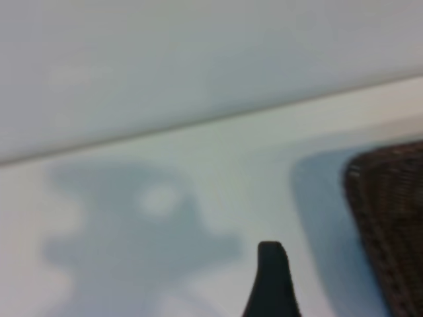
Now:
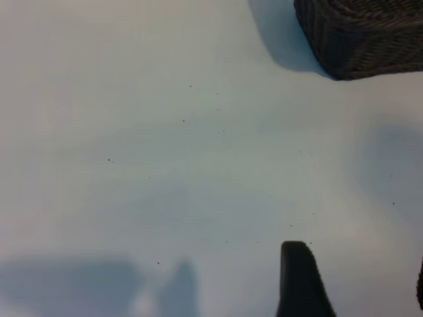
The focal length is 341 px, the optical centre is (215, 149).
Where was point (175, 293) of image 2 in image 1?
out of view
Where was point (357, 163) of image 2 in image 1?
out of view
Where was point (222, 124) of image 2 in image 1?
out of view
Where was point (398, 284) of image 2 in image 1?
out of view
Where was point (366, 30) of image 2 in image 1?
out of view
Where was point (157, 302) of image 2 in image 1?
out of view
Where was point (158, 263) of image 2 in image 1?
out of view
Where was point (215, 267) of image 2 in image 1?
out of view
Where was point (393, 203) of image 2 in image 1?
out of view
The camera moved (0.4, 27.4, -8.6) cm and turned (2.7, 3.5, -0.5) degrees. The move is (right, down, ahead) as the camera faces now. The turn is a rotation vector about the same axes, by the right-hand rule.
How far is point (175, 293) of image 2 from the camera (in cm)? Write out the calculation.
Match in image 1: out of view, so can't triangulate
Estimated depth ~ 31.0 cm
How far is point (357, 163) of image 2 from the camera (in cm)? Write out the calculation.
Match in image 1: out of view, so can't triangulate
Estimated depth ~ 36.7 cm
